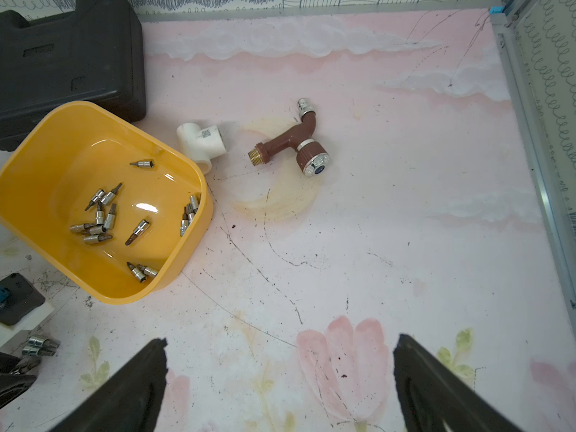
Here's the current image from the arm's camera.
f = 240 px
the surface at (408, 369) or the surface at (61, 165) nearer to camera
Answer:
surface at (408, 369)
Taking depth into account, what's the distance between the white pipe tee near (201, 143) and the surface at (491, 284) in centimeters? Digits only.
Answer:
38.8
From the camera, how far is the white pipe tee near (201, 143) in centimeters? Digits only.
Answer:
30.9
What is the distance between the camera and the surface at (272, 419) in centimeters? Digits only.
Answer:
26.7
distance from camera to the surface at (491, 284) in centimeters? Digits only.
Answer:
29.9
